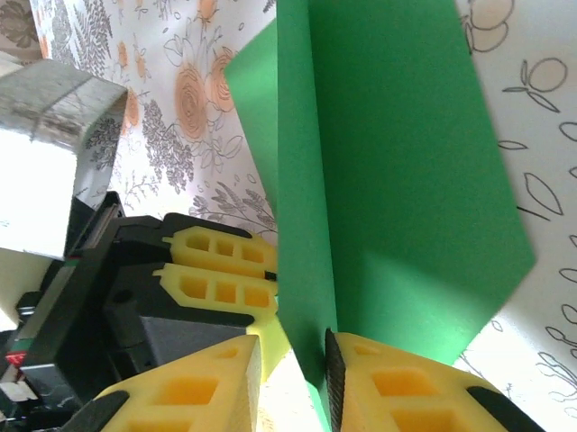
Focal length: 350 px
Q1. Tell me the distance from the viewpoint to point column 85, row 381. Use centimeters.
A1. It's about 10.5 cm away.

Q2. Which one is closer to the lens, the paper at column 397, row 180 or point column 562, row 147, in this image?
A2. Point column 562, row 147 is the nearer one.

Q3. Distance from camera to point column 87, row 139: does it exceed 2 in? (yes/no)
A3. yes

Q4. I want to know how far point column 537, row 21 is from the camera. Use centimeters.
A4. It's 7.4 cm away.

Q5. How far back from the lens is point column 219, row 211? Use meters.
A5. It's about 0.203 m away.

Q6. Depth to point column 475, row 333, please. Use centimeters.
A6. Maybe 9.9 cm.

